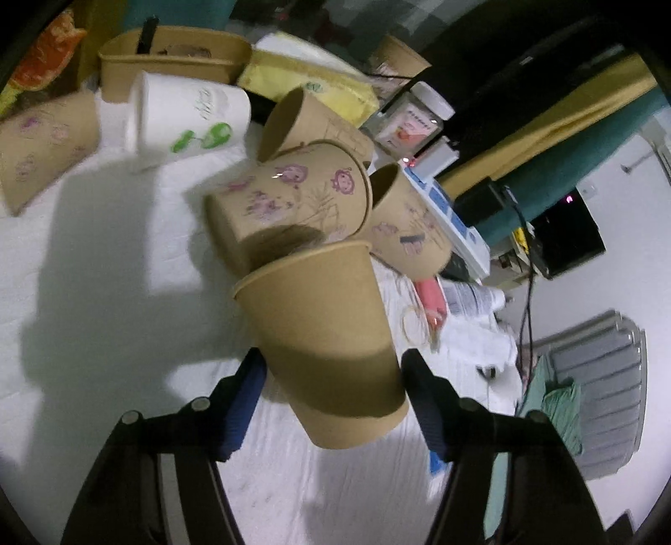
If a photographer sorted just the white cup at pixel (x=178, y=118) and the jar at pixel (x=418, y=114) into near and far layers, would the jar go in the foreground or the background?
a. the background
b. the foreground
a. the background
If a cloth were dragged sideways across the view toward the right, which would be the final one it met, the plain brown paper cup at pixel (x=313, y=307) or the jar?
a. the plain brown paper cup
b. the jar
b. the jar
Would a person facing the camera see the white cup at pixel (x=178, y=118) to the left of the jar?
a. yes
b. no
b. no
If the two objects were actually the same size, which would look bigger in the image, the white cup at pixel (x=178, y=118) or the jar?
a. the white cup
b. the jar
a. the white cup
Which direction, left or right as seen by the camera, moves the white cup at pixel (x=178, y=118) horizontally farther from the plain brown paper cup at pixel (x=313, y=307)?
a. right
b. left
b. left
